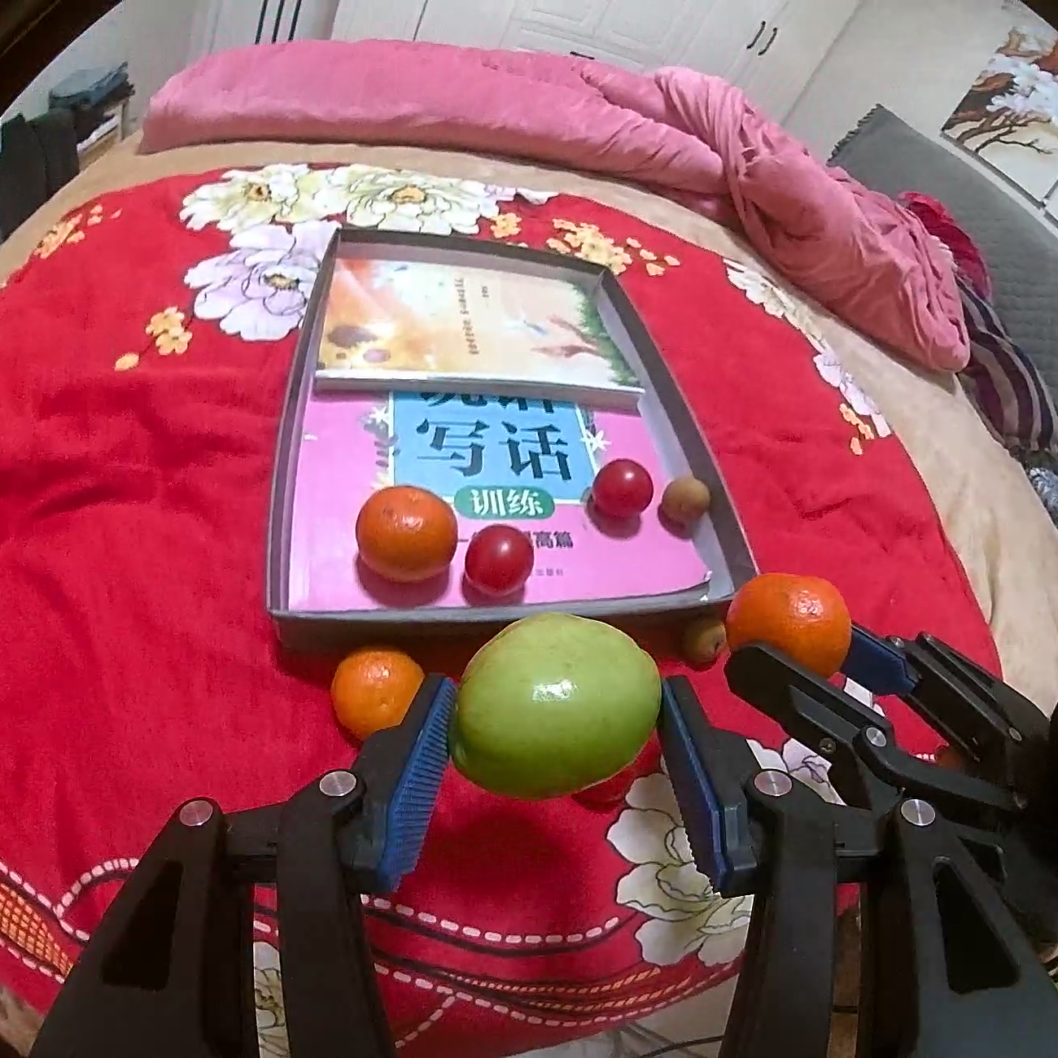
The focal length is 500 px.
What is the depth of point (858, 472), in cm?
37.7
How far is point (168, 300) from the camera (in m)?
0.223
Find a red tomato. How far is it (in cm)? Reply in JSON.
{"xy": [500, 556], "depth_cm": 20.6}
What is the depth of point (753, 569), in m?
0.244
